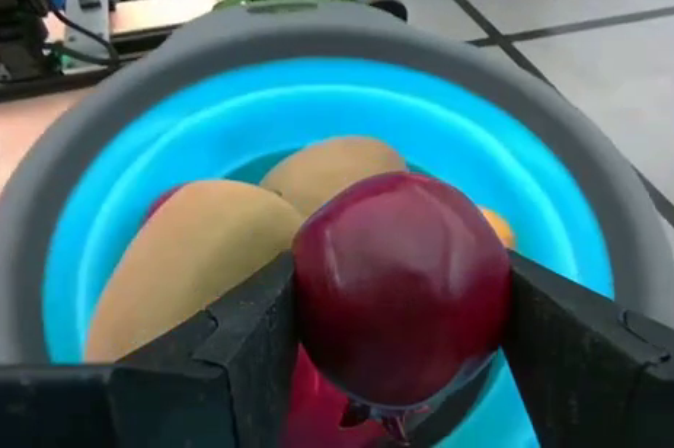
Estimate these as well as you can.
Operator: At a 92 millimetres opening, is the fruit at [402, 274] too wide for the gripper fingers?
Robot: no
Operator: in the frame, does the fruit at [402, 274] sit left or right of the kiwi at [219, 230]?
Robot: right
